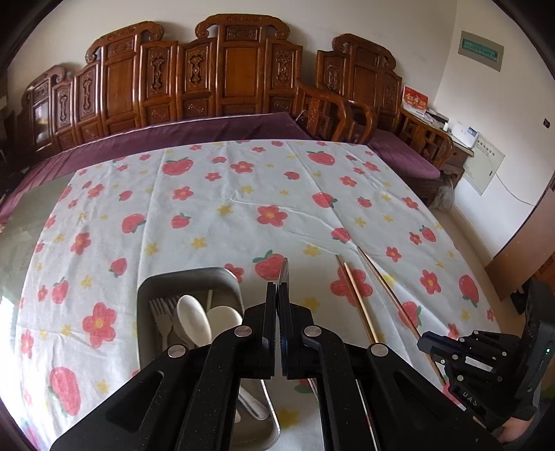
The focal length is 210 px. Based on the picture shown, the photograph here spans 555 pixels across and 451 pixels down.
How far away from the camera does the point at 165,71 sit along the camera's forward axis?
771 millimetres

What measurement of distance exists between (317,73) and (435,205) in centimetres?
133.7

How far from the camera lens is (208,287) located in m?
0.263

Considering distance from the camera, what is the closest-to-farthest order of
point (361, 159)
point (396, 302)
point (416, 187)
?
point (396, 302) < point (361, 159) < point (416, 187)

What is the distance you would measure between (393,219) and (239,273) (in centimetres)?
35.2

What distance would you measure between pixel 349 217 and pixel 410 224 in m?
0.169

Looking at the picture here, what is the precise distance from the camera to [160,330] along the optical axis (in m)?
0.222

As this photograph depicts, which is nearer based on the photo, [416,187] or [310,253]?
[310,253]

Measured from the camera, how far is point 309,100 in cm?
92.3

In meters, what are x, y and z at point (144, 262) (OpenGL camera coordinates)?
(-0.207, -0.041, -0.285)

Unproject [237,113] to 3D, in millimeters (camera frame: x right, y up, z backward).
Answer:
(-226, 692, -1045)

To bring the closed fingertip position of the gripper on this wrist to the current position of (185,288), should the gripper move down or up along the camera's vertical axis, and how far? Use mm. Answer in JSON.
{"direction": "down", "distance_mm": 32}

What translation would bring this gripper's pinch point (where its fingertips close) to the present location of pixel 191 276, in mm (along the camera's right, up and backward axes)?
(-101, -13, -106)

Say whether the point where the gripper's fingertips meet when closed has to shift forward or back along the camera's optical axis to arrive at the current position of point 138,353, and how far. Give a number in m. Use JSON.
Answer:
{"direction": "forward", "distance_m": 0.027}

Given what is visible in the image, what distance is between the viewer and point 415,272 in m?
0.336

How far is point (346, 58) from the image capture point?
942 millimetres

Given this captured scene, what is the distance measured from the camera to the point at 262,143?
0.577 meters

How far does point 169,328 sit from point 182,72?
1.210 meters

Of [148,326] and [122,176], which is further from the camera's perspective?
[122,176]

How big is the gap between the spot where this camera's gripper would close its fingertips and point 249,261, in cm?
18.8

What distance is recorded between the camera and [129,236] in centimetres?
31.1

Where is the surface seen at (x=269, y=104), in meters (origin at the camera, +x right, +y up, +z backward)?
(-0.047, 0.752, -1.058)

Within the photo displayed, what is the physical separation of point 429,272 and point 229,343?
42.2 cm

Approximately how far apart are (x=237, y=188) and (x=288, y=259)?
19.2cm

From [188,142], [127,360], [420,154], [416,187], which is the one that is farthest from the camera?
[420,154]

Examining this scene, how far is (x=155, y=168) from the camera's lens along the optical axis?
44.8 centimetres

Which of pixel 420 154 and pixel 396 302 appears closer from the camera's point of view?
pixel 396 302
